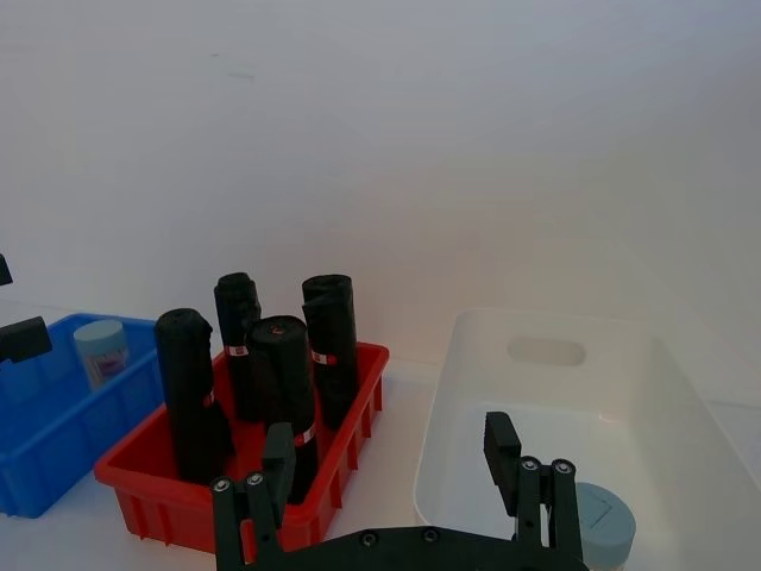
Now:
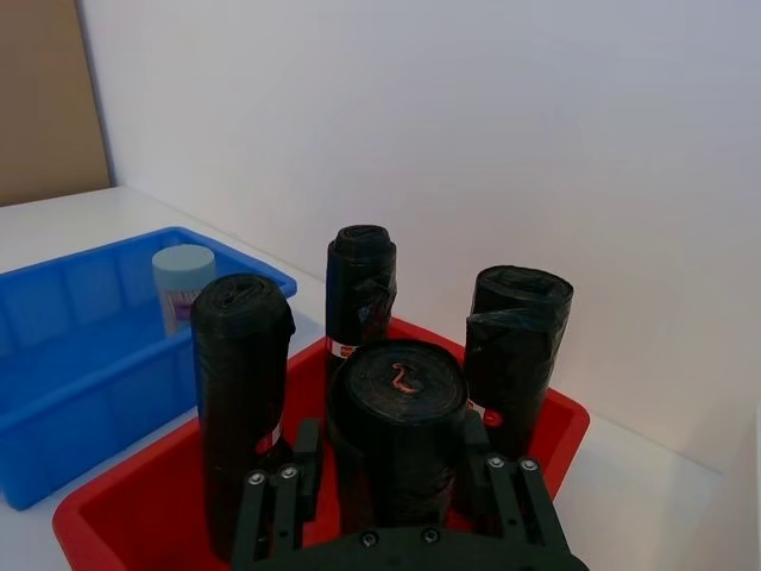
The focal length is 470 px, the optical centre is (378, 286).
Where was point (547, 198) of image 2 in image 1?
[340, 234]
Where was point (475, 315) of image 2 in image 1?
[305, 303]
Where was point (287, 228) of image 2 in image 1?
[163, 297]
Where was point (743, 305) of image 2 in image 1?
[453, 270]
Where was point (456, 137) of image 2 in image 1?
[276, 208]
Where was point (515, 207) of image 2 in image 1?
[323, 244]
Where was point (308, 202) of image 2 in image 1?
[178, 273]
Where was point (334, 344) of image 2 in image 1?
[230, 348]
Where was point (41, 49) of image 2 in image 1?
out of view
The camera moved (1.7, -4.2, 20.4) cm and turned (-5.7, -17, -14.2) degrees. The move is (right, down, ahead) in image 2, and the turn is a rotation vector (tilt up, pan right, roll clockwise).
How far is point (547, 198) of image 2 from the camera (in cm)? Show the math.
Match in image 1: (340, 234)
Lens distortion: small
Corrected for the turn = (340, 234) rotated by (5.7, 17, 14.2) degrees = (501, 194)
Shift in x = 501 - 547 = -46 px
Pixels from centre = 501 - 378 = 123 px
Depth = (focal length · move right - pixels from centre · move ahead) / shift = (470 · 1.7 - 123 · 20.4) / (-46) = (799 - 2509.2) / (-46) = -1710.2 / (-46) = 37.2 cm
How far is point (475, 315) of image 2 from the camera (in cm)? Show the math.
Match in image 1: (305, 303)
Lens distortion: small
Corrected for the turn = (305, 303) rotated by (5.7, 17, 14.2) degrees = (448, 255)
Shift in y = 255 - 315 = -60 px
Pixels from centre = 255 - 286 = -31 px
Depth = (focal length · move down - pixels from centre · move ahead) / shift = (470 · (-4.2) - (-31) · 20.4) / (-60) = (-1974 - (-632.4)) / (-60) = -1341.6 / (-60) = 22.4 cm
